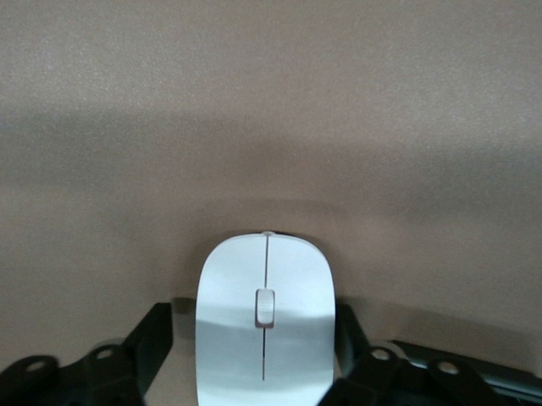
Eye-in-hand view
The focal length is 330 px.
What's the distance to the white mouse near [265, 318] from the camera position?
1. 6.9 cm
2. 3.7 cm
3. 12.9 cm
3. 12.9 cm

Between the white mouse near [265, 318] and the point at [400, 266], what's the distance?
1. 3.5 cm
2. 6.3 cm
2. 6.3 cm

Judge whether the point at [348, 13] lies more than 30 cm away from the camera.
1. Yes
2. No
2. No

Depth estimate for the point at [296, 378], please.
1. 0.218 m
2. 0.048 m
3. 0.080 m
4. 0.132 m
4. 0.132 m

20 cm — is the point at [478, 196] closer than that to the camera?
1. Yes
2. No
1. Yes

